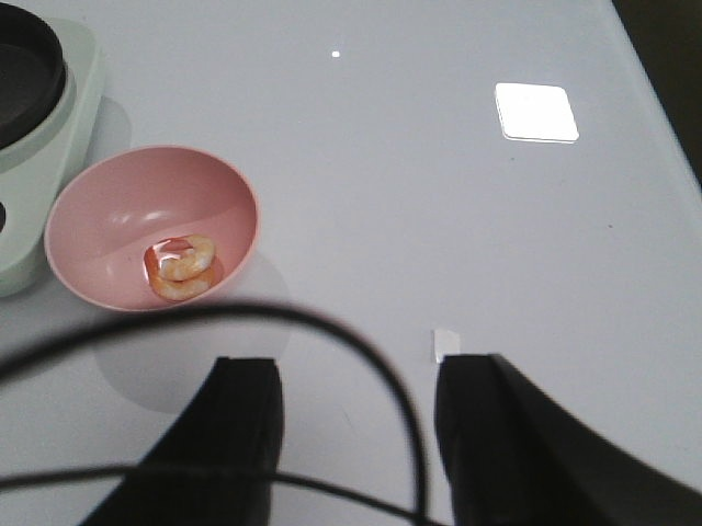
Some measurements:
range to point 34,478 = 0.321 meters.
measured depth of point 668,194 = 0.490 meters.
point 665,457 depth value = 0.359 meters.
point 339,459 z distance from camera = 0.341 meters.
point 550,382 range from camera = 0.380 meters.
